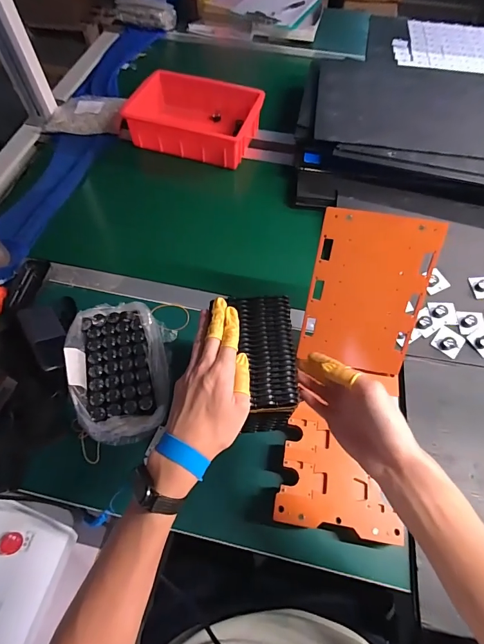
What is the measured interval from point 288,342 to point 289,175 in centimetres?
51.2

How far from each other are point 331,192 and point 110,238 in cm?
75.1

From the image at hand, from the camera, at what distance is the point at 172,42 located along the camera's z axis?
112.3cm

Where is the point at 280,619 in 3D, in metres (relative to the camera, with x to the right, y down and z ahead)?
(0.050, 0.392, 0.473)

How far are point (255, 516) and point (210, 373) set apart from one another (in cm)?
25.3

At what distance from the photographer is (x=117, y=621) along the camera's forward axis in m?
0.31

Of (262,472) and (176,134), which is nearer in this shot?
(262,472)

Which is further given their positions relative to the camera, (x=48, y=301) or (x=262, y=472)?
(x=48, y=301)

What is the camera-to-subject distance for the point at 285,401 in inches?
15.52

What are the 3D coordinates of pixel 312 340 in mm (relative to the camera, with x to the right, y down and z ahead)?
(110, 29, 560)

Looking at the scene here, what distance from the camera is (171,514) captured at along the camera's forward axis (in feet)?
1.13

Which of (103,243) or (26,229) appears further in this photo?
(103,243)

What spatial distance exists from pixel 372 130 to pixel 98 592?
887 millimetres

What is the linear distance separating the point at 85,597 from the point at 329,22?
266.3cm

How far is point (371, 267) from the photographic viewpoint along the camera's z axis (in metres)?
0.50

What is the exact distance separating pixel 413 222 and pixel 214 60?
1009 millimetres

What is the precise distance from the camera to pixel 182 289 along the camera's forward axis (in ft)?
2.22

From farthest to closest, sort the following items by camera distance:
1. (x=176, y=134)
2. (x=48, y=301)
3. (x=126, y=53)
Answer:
1. (x=126, y=53)
2. (x=176, y=134)
3. (x=48, y=301)

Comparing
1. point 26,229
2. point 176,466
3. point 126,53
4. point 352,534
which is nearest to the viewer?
point 176,466

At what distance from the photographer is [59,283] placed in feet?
2.22

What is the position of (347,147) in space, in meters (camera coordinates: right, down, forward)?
(0.214, -0.355, 0.730)

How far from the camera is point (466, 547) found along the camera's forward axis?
0.31 meters

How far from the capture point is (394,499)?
0.34m
